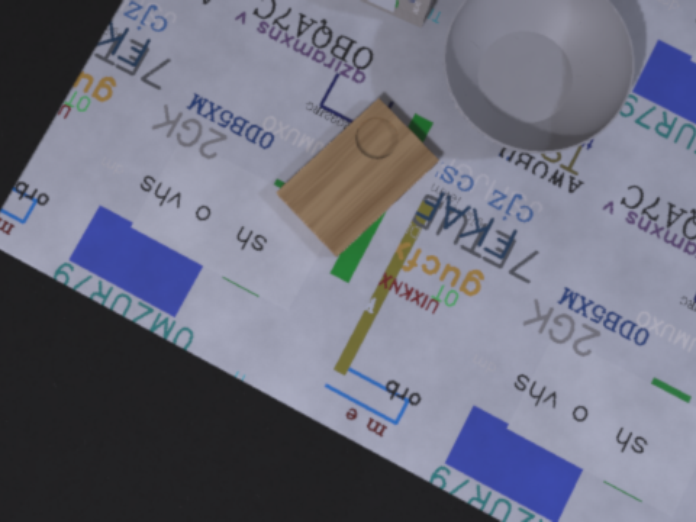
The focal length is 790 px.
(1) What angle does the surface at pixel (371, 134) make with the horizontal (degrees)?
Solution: 0 degrees.
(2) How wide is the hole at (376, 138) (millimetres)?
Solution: 37mm.
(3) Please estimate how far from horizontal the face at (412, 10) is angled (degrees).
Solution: 90 degrees.
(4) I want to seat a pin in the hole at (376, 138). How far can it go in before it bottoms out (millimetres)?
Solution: 5mm.
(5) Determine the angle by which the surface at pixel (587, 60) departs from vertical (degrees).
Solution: 53 degrees.
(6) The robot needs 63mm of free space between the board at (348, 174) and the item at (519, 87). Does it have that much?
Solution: No.
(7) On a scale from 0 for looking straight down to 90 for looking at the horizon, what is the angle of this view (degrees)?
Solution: 7 degrees.
